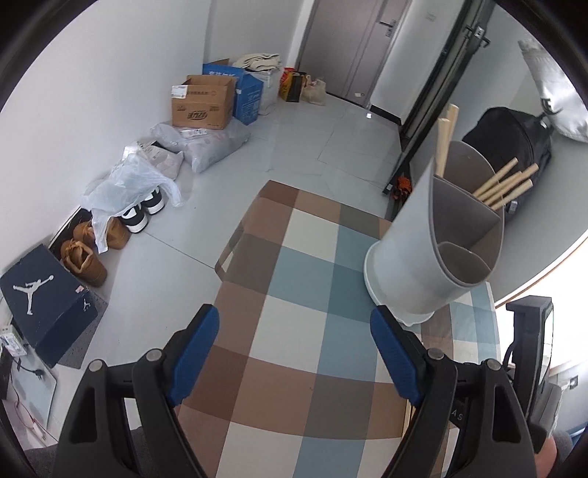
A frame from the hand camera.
[request] Tell me which of pixel x=166, y=354 and the cardboard box located at x=202, y=101 sits nearer to the lens.
[reply] pixel x=166, y=354
[request] Tell me which of pixel x=340, y=307 and pixel x=337, y=225 sits nearer to the lens.
[reply] pixel x=340, y=307
[request] Tell me which of pixel x=282, y=244 and pixel x=162, y=203 sits nearer to the lens.
[reply] pixel x=282, y=244
[request] Tell me which of pixel x=403, y=302 and pixel x=337, y=117 sits nearer to the lens.
[reply] pixel x=403, y=302
[request] Quick check: how far is the cardboard box located at x=202, y=101 from pixel x=337, y=225?
[reply] 80.4 cm
[request] Now find how far pixel x=162, y=203 is from pixel x=403, y=302.
[reply] 75.2 cm
